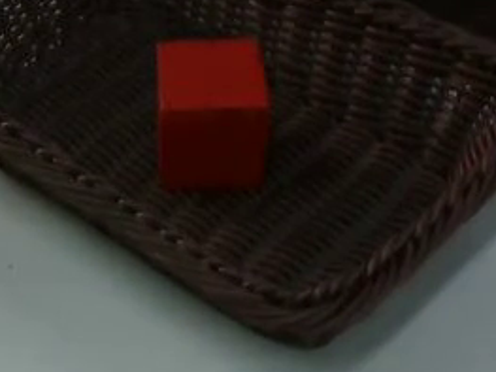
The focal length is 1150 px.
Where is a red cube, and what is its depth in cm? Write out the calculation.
Location: (215, 108)
Endpoints: (214, 40), (214, 189)
Size in pixels = 189 - 40 = 149 px
True size ~ 6.9 cm
Depth = focal length * true size / size in pixels = 1150 * 6.9 / 149 = 53.3 cm
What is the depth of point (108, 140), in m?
0.58
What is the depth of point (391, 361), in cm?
49.3
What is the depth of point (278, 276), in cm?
50.9
